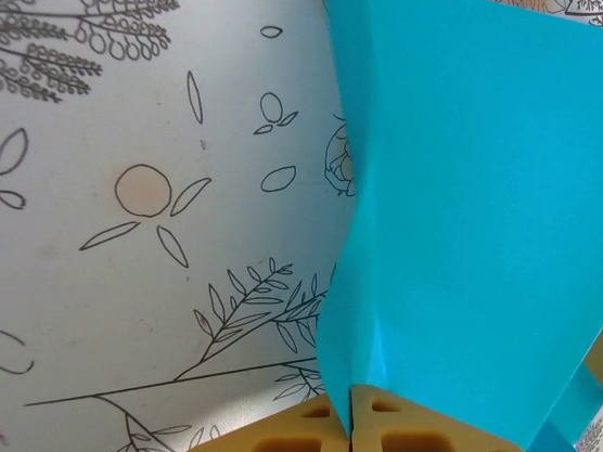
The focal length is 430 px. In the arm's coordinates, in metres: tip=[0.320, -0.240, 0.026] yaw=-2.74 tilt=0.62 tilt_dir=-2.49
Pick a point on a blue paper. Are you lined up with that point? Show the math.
Blue paper: at (522, 184)
Spot straight below the gripper: (312, 373)
Error right in the picture ~ 0.047 m
Error up in the picture ~ 0.045 m
Picture right, in the arm's axes = (cos(yaw), sin(yaw)) = (cos(-2.74), sin(-2.74)) = (-0.920, -0.391)
Picture up, in the arm's axes = (-sin(yaw), cos(yaw)) = (0.391, -0.920)
Move = error right * picture right + error up * picture up = 0.047 * (-0.920, -0.391) + 0.045 * (0.391, -0.920) = (-0.026, -0.060) m
Goal = tip + move = (0.320, -0.240) + (-0.026, -0.060) = (0.294, -0.300) m
Distance to move = sqrt((-0.026)**2 + (-0.060)**2) = 0.065 m
Lined up (within 0.02 m)? 0.065 >= 0.02, so no
